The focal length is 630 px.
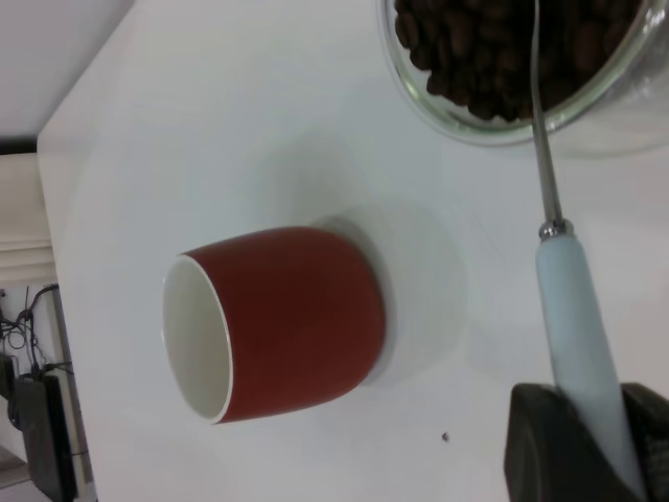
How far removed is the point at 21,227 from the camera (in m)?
0.815

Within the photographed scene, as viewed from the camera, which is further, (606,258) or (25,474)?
(25,474)

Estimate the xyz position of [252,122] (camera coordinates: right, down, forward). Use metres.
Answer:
(-0.048, -0.084, 0.399)

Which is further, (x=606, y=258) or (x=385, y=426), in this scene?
(x=385, y=426)

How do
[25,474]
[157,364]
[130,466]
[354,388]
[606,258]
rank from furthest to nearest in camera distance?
[25,474] → [130,466] → [157,364] → [354,388] → [606,258]

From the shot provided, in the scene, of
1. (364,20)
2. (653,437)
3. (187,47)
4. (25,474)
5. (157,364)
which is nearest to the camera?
(653,437)

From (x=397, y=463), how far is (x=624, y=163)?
0.190m

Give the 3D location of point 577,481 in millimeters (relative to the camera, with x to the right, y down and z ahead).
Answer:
(34, 31, 89)

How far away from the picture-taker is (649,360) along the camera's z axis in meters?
0.216

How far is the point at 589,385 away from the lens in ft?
0.383

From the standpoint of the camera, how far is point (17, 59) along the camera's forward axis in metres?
0.604

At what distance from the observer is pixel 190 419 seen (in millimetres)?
540

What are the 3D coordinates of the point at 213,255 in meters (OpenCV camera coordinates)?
(-0.053, -0.001, 0.289)

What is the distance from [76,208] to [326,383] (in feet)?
1.720

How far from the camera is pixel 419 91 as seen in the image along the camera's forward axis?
6.96 inches

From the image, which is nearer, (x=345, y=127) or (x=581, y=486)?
(x=581, y=486)

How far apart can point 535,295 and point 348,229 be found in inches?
4.53

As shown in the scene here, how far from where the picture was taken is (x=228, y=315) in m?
0.267

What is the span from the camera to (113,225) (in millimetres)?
633

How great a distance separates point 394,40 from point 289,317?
13.9 cm

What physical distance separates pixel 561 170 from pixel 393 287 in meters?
0.106

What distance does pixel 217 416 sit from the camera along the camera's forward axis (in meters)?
0.284

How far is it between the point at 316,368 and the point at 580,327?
0.181m
